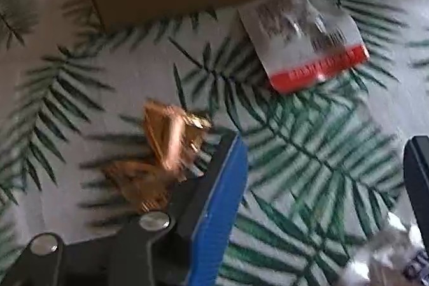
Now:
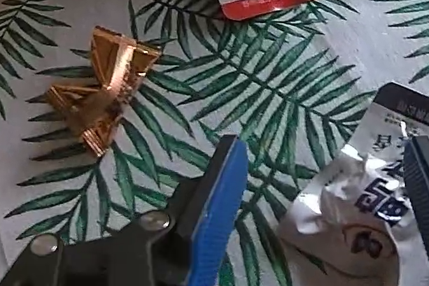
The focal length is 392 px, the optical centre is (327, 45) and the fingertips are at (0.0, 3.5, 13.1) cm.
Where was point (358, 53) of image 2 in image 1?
[399, 122]
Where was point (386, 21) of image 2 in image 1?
[424, 88]
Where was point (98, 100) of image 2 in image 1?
[158, 179]
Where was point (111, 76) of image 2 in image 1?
[168, 153]
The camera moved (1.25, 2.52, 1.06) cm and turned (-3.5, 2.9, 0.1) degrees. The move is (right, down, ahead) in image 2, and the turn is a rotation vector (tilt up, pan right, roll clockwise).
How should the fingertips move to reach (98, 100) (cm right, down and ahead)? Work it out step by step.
Match in image 1: (158, 179)
Lens distortion: too large to triangulate
Estimated depth: about 13.8 cm
Right of the camera: about -9.3 cm
Down from the camera: about 2.3 cm
Offset = (right, down, depth) - fingertips = (-9.3, 2.3, 13.8) - (0.0, 3.5, 13.1) = (-9.3, -1.2, 0.7) cm
Between the fingers? no
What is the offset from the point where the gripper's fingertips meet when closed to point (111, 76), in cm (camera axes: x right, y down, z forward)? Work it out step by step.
Match in image 1: (168, 153)
Lens distortion: too large to triangulate
Estimated depth: about 14.5 cm
Right of the camera: about -9.0 cm
Down from the camera: about 1.3 cm
Offset = (right, down, depth) - fingertips = (-9.0, 1.3, 14.5) - (0.0, 3.5, 13.1) = (-9.0, -2.2, 1.4) cm
Between the fingers? no
